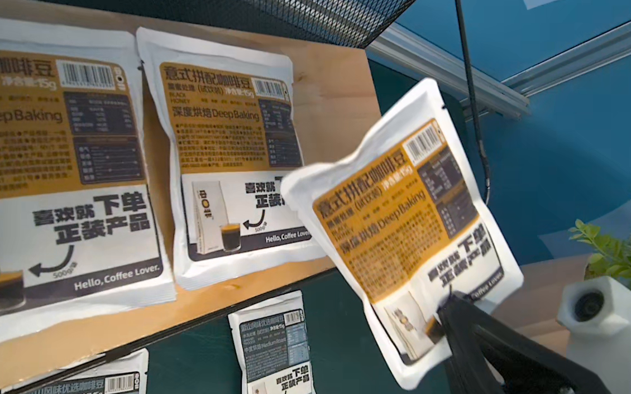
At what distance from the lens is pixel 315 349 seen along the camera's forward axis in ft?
1.384

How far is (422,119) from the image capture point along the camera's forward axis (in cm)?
17.7

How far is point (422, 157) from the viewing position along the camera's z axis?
0.180 metres

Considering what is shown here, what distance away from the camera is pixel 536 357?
0.184m

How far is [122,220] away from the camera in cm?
15.9

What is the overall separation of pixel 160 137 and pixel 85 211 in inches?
1.88

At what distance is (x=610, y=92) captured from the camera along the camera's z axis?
612 mm

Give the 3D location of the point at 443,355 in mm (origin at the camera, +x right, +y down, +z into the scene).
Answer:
(63, 74, 191)

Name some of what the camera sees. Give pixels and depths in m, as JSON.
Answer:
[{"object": "shelf", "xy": [336, 105], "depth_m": 0.271}]

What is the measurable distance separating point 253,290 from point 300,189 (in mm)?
73

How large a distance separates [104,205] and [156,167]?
0.030 m

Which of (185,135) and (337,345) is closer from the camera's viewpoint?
(185,135)

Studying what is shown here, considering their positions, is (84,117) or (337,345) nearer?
(84,117)

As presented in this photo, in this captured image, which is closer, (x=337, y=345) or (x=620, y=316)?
(x=620, y=316)

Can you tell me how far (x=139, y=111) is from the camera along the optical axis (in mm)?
173

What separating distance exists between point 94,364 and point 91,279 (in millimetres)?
39

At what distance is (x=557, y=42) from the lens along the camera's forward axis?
0.607 metres

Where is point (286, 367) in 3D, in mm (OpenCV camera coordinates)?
(-31, 164, 387)
